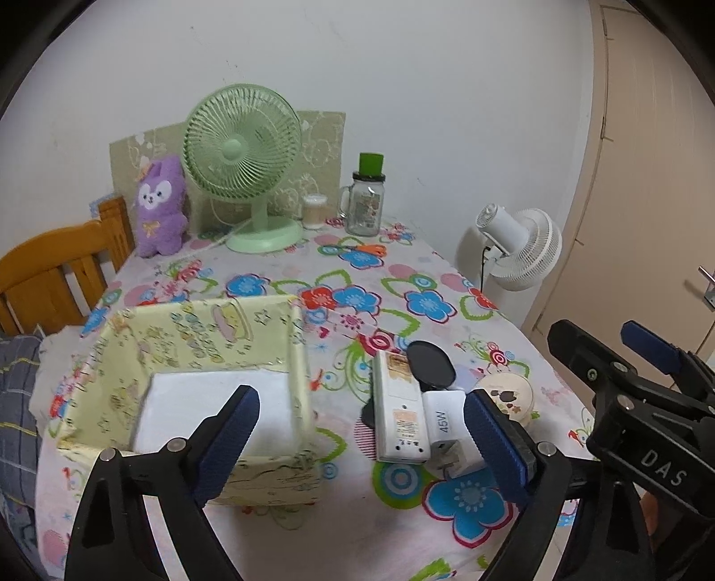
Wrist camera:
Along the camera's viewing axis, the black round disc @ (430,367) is 29.1 cm out.
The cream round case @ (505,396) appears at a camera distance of 24.6 cm.
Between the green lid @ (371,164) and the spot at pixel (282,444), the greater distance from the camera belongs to the green lid @ (371,164).
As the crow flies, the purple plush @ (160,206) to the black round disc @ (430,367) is 58.3 cm.
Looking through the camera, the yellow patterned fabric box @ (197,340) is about 23.1 cm away.
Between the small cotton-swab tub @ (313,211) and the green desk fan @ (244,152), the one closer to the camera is the green desk fan.
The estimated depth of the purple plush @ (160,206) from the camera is 42.8 cm.
